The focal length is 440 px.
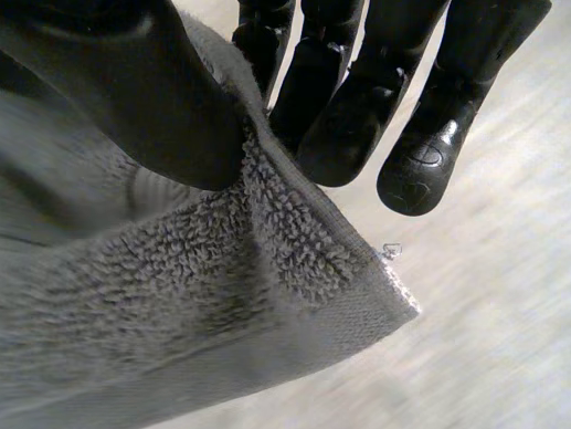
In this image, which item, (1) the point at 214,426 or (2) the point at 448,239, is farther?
(2) the point at 448,239

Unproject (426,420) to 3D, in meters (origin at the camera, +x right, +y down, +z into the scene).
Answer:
(0.160, 0.233, 0.492)

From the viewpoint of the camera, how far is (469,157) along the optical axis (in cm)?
62.2

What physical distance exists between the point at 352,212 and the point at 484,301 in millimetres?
198

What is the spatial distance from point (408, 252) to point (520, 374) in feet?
0.622

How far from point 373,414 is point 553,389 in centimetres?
21.1

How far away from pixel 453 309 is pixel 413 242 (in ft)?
0.314

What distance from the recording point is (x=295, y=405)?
19.48 inches

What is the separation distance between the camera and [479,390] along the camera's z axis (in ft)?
1.658

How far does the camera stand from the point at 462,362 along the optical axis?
0.518 meters

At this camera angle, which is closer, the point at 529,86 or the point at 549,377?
the point at 549,377

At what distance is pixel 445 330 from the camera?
1.748ft

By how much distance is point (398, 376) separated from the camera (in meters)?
0.511

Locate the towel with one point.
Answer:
(147, 322)

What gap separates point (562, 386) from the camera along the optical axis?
1.658 feet

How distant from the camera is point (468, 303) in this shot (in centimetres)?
54.5

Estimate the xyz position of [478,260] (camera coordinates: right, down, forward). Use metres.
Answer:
(0.250, 0.060, 0.567)
